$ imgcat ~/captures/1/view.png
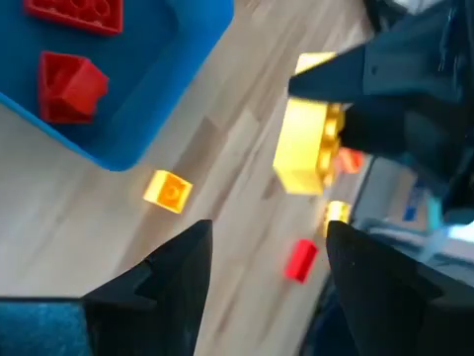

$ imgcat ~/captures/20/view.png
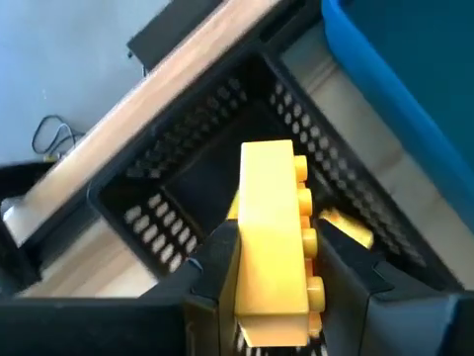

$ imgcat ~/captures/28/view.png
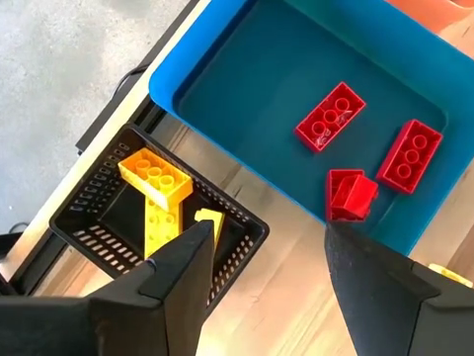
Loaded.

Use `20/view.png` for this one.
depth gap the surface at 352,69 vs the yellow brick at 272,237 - 0.077 m
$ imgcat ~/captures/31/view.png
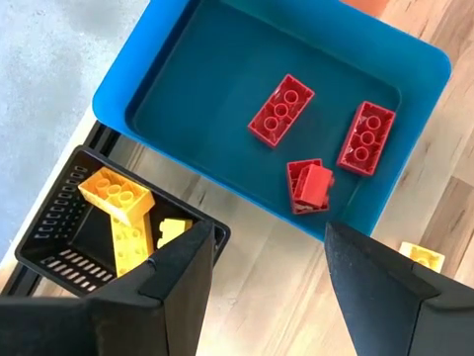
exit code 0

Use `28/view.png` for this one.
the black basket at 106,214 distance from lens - 0.322 m
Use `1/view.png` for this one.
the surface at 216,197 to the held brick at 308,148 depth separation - 0.236 m
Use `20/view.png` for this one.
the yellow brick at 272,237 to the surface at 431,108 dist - 0.152 m
